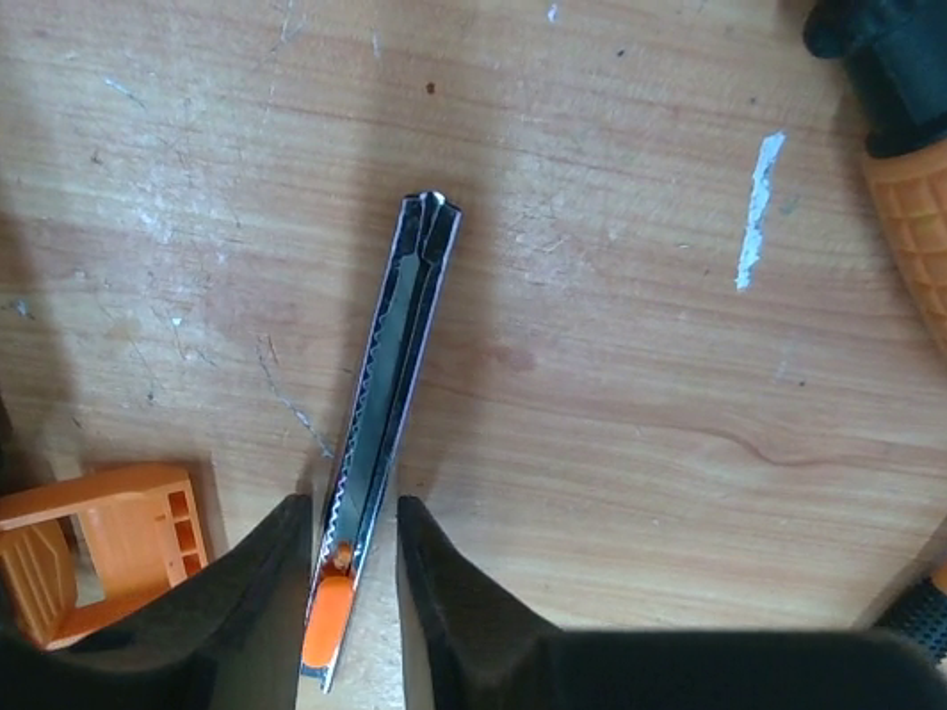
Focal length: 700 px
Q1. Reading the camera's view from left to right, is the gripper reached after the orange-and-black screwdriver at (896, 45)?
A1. No

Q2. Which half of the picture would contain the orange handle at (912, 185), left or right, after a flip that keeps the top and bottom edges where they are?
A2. Left

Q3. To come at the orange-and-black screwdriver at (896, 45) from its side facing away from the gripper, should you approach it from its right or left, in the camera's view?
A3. Right

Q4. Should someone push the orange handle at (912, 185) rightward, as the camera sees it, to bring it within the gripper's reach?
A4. No

